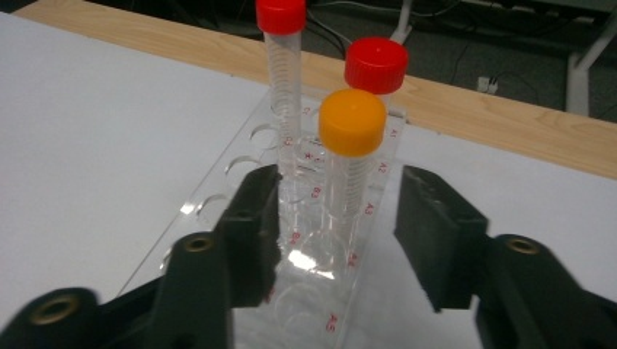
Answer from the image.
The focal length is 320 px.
Camera-to-orange-capped tube located at (x=352, y=122) range?
9.5 cm.

From where this photo was taken, how far away is the point at (x=200, y=262)?
6.3 cm.

Say whether the point at (x=146, y=229) sits closer to the lens than the point at (x=188, y=119) does. (yes/no)
Yes.

Is the point at (x=349, y=181) or the point at (x=444, y=125) the nearer one?
The point at (x=349, y=181).

